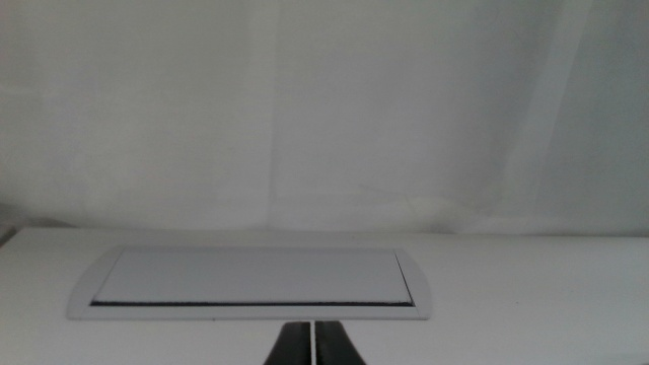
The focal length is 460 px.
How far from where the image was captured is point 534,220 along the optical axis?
584 mm

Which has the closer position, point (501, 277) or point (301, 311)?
point (301, 311)

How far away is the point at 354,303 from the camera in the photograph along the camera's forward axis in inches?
17.42

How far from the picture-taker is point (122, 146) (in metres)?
0.499

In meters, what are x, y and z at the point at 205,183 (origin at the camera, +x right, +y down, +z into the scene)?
(-0.142, -0.002, 0.524)

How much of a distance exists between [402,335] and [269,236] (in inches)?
8.27

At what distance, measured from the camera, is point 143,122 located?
1.594 ft

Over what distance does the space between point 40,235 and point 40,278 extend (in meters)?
0.093

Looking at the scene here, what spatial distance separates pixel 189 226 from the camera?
55.1 cm

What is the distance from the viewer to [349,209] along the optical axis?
55.5 centimetres

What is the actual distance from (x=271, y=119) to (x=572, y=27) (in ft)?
1.055

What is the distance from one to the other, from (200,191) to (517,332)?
1.187ft

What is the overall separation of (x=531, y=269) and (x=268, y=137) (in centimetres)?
32.9

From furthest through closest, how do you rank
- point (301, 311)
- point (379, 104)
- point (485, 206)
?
point (485, 206) → point (379, 104) → point (301, 311)

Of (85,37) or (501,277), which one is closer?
(85,37)

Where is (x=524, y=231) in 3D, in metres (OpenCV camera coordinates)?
(0.251, 0.060, 0.591)

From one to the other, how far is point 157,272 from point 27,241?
0.171 m

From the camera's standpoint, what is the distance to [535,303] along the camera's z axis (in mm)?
462

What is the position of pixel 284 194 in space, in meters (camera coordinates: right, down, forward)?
(-0.053, 0.011, 0.538)

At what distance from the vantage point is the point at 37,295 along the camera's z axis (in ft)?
1.417

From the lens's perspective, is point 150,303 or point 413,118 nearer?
point 150,303

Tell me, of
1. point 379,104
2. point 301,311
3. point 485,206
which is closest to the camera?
point 301,311

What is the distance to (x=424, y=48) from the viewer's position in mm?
465
